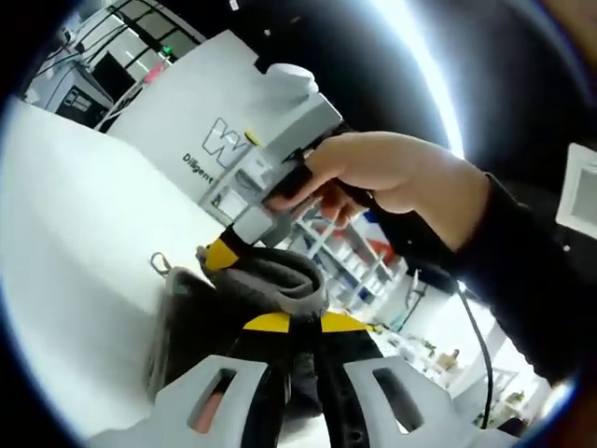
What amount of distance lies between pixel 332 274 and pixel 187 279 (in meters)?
4.20

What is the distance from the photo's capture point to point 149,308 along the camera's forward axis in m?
0.14

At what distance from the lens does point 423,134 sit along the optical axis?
2.02 meters

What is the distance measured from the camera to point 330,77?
6.950 feet

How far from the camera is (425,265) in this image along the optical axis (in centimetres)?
454.1

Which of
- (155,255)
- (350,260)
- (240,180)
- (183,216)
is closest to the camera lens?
(155,255)

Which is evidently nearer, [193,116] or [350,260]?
[193,116]

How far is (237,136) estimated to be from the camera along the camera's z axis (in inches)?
98.89

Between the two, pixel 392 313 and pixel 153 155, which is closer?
pixel 153 155

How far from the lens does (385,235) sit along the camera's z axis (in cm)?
467.9

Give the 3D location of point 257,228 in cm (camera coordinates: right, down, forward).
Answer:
(-3.0, 0.4, 13.3)

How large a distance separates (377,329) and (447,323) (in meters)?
4.97

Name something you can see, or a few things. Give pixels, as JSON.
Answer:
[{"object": "towel", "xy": [280, 280]}, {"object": "white worktop", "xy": [84, 280]}]

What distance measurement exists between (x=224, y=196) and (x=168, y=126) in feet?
4.16

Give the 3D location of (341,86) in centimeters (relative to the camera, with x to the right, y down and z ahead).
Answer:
(53.6, -182.2, 215.4)

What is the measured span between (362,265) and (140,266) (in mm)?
3770

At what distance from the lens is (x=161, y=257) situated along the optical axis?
241 mm

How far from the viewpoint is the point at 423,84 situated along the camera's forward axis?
1.47m
